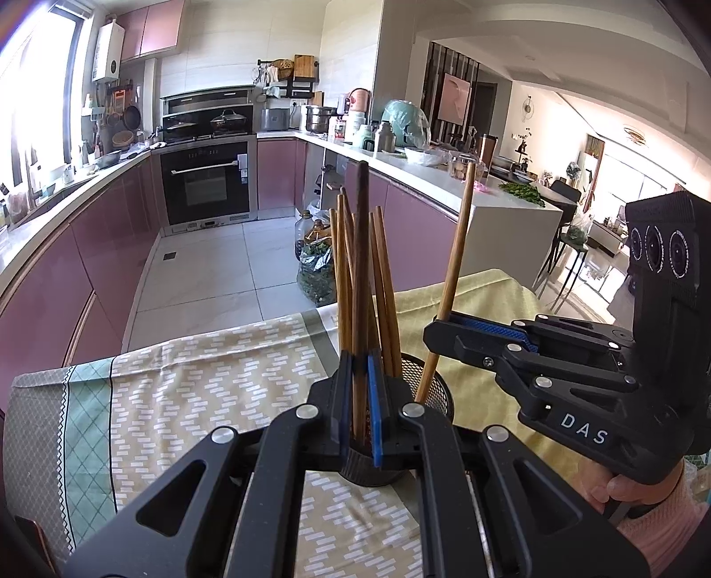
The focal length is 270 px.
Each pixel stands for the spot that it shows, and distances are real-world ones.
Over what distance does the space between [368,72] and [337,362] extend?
186.8cm

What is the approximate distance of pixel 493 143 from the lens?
3.163ft

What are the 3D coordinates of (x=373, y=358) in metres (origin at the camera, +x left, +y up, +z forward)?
(-0.007, -0.029, 0.113)

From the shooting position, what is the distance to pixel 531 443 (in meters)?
0.224

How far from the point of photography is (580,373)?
0.261ft

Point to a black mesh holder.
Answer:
[438, 394]

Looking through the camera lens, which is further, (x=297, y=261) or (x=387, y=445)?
(x=297, y=261)

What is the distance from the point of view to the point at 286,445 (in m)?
0.064

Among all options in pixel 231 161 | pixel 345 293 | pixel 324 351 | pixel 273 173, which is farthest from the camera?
pixel 273 173

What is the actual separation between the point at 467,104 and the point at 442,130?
24.20 inches

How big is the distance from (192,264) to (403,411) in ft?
6.549

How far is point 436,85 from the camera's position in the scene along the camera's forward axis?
269.9 centimetres

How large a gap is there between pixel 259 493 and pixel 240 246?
2099 millimetres

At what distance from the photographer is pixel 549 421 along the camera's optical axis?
0.073 m

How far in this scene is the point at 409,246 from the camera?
3.069 ft

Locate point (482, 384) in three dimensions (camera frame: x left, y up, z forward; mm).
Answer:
(-154, -118, 297)

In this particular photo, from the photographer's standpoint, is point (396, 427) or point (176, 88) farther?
point (176, 88)

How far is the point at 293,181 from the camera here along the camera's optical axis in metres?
2.249

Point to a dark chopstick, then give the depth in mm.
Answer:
(361,249), 126 mm
